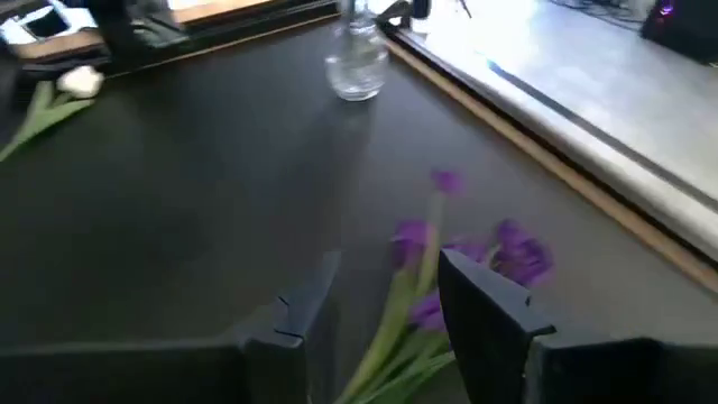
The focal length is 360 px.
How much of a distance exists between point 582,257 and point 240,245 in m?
0.314

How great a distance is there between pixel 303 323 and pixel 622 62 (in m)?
2.840

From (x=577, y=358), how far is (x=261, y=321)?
0.050m

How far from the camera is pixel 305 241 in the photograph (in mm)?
340

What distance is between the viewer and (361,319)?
0.292 metres

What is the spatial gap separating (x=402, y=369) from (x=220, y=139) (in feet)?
1.093

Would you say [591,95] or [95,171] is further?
[591,95]

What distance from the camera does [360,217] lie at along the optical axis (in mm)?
359

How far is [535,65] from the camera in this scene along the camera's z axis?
7.277 feet

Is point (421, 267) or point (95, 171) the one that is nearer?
point (421, 267)

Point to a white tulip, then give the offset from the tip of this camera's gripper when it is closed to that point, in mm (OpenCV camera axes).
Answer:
(76, 82), offset (-389, -176, 362)

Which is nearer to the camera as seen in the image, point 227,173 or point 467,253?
point 467,253

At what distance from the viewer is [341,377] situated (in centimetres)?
26.3

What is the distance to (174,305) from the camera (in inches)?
11.75

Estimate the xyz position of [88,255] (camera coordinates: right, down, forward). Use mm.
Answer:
(-255, 48, 331)

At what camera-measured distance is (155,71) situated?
0.541 meters

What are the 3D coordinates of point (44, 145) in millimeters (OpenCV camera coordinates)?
(-386, -69, 432)

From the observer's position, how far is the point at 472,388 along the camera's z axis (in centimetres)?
8.3
